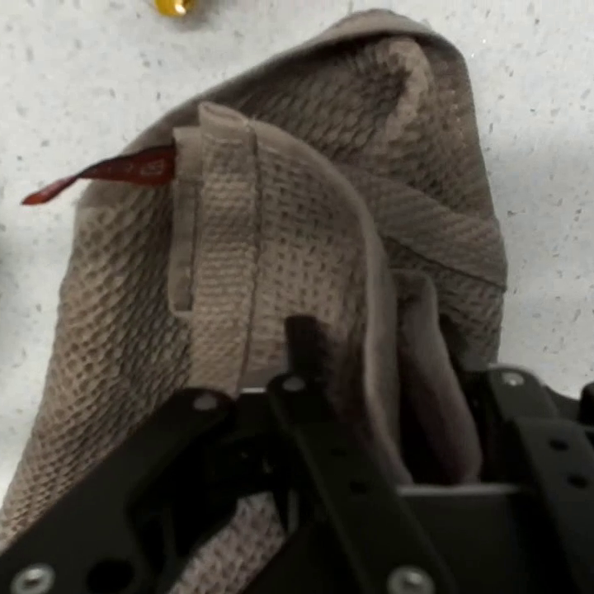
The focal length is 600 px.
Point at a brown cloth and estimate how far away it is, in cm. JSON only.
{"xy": [322, 219], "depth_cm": 15.2}
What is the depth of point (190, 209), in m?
0.152
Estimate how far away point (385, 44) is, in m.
0.163
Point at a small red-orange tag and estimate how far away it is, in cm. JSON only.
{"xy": [143, 167], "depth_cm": 14.6}
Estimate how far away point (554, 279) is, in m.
0.247
